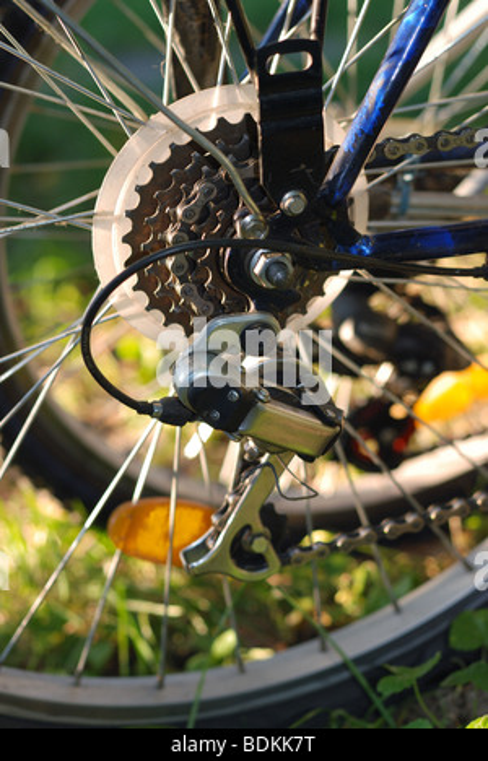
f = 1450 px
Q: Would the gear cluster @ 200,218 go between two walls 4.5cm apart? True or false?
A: false
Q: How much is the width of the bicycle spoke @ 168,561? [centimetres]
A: 0.2
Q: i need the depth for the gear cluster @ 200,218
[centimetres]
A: 70.1
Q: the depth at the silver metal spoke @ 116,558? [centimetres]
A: 82.4
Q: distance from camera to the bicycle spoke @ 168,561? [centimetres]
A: 80.9
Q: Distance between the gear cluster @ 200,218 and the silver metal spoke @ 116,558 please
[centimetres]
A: 22.4
